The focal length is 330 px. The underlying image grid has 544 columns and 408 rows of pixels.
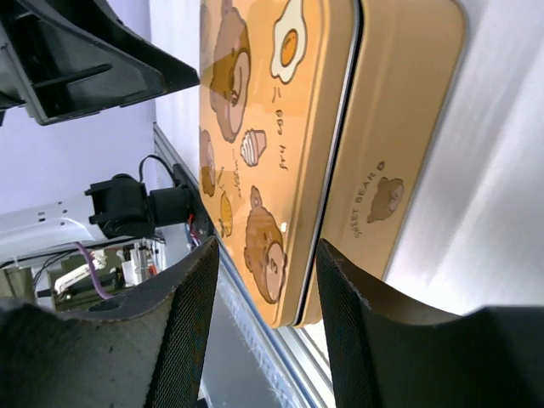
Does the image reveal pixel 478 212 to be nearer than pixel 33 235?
Yes

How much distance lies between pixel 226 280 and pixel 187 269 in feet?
1.29

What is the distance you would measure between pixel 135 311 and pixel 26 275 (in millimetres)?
900

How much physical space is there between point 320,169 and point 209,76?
0.15m

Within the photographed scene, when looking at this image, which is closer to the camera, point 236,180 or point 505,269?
point 505,269

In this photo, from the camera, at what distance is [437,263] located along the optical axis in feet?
0.56

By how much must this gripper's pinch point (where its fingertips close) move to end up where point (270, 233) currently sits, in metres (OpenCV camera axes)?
(0.001, -0.002, 0.027)

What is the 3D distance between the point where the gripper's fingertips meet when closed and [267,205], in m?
0.03

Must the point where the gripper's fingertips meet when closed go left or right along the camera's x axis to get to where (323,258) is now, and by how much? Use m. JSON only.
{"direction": "right", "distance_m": 0.022}

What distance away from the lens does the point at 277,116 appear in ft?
0.50

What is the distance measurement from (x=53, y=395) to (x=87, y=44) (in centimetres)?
22.8

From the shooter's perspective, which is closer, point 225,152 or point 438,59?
point 438,59

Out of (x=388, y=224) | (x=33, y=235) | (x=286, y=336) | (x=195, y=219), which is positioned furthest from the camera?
(x=195, y=219)

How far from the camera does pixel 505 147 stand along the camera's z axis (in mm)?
133

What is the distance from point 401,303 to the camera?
0.08m

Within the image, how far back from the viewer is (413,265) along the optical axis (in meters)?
0.18

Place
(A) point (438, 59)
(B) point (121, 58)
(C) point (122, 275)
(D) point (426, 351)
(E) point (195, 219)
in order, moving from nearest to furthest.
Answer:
(D) point (426, 351) → (A) point (438, 59) → (B) point (121, 58) → (E) point (195, 219) → (C) point (122, 275)

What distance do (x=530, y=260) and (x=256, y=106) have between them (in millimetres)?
140

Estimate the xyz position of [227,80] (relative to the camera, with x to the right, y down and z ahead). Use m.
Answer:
(-0.029, -0.078, 0.209)

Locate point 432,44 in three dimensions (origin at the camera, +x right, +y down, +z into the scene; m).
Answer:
(0.062, -0.062, 0.129)

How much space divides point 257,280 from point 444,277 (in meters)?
0.10

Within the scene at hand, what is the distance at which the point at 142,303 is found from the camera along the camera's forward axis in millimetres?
76

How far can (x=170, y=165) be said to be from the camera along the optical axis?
693 millimetres

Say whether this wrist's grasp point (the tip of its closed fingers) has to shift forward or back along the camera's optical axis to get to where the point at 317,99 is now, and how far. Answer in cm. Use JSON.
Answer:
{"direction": "back", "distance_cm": 2.5}

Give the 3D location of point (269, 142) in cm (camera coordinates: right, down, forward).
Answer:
(-0.2, -3.0, 16.3)

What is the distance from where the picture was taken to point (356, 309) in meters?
0.08

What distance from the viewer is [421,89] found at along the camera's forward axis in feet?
0.45
